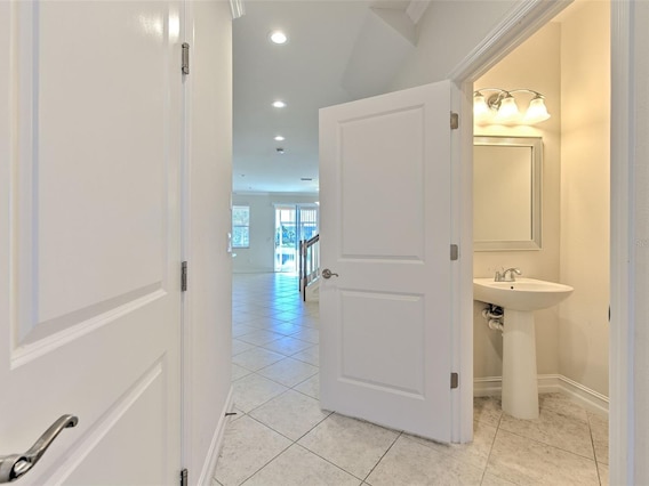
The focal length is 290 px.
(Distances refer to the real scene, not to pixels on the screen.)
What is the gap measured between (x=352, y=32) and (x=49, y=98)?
2232 millimetres

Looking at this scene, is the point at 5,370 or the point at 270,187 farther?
the point at 270,187

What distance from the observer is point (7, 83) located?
371 mm

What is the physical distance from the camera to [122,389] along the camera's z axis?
640mm

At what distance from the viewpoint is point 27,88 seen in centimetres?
40

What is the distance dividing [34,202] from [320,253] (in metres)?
1.68

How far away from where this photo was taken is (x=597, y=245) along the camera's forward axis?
82.6 inches

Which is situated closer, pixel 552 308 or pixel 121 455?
pixel 121 455

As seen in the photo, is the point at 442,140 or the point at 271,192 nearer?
the point at 442,140

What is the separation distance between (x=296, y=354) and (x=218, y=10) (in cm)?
282

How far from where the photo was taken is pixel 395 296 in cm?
179

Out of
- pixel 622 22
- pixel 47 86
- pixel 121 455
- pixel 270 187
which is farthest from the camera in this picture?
pixel 270 187

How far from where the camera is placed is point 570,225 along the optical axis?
226cm

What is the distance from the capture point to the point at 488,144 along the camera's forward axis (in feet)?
7.74

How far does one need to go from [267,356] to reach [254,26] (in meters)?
2.82

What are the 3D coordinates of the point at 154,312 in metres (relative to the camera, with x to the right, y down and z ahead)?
(-0.49, 0.20, 0.81)

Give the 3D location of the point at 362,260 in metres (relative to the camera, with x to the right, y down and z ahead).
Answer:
(0.24, 0.11, 1.87)

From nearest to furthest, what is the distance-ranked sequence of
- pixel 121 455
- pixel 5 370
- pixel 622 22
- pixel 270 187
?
pixel 5 370 → pixel 121 455 → pixel 622 22 → pixel 270 187

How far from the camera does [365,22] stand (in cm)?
205

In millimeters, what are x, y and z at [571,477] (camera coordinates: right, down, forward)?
(1197, 1142, 1489)

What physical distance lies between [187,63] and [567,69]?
268 centimetres

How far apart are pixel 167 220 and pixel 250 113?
2.99m

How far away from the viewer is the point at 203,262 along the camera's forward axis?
4.17 feet
